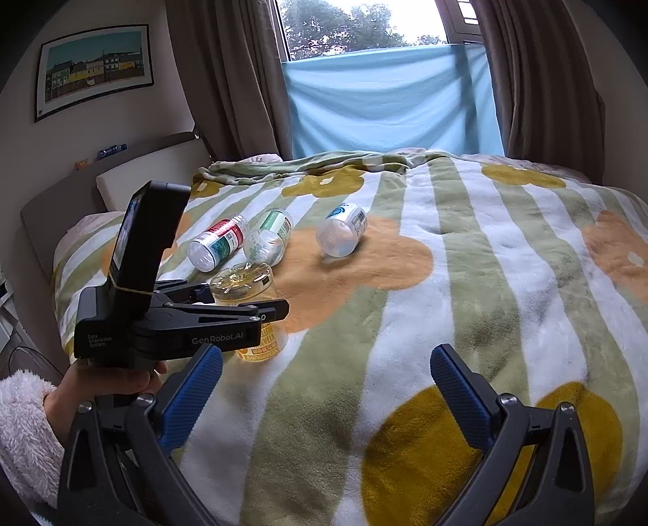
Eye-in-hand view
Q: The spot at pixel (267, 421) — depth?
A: ~16.5 centimetres.
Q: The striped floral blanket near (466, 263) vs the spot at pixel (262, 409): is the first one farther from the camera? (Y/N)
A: Y.
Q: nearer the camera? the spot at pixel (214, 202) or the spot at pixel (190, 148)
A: The spot at pixel (214, 202).
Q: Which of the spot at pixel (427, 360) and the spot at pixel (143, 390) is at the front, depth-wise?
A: The spot at pixel (143, 390).
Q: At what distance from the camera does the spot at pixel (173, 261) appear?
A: ~45.5 centimetres.
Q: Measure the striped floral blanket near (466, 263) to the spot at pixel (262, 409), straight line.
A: ~27.8 centimetres.
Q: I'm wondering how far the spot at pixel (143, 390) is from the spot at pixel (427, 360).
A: ~21.6 centimetres.
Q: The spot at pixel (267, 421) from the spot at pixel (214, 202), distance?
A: ~70.0 centimetres.
